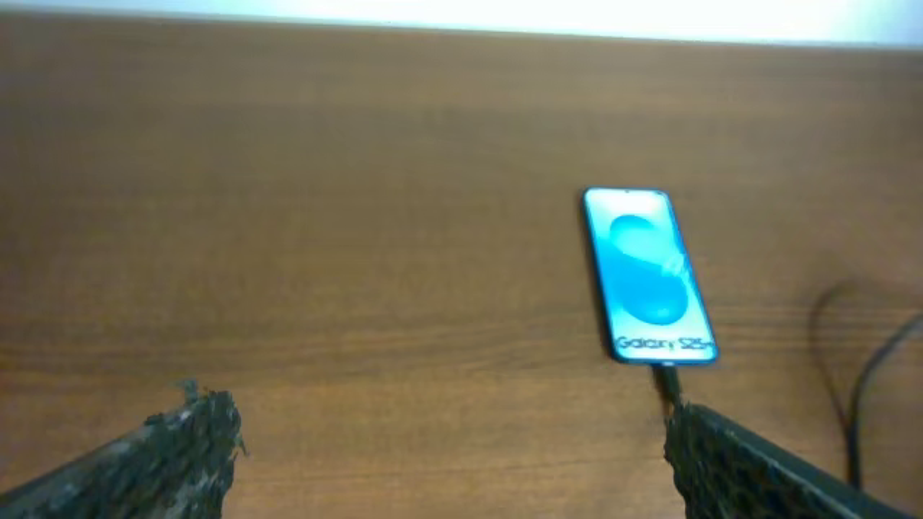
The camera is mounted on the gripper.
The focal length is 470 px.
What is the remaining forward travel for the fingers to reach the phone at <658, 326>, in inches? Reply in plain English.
Along the gripper's pointing direction, the phone at <658, 326> lies ahead of the fingertips by 8.3 inches.

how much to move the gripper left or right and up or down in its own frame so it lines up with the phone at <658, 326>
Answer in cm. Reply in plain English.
To line the gripper up with the phone at <658, 326> in its own frame, it should move 14.1 centimetres right and 11.8 centimetres down.

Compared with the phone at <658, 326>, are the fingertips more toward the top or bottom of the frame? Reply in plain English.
The fingertips are nearer the bottom of the frame than the phone at <658, 326>.

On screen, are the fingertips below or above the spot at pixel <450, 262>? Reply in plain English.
The fingertips appear below the spot at pixel <450, 262> in the shot.

